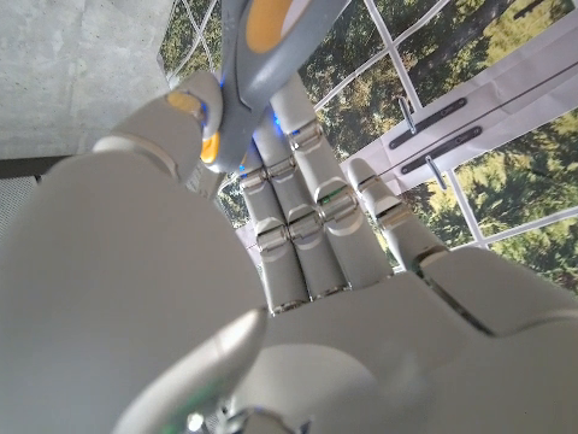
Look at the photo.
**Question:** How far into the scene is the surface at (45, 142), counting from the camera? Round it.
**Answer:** 116cm

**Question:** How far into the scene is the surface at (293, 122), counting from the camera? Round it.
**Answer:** 11cm

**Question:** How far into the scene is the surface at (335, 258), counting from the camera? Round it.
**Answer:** 11cm

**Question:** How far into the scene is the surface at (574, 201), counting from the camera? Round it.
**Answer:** 34cm

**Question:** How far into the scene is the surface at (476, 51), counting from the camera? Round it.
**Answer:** 39cm

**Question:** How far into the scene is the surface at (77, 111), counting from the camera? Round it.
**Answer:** 110cm

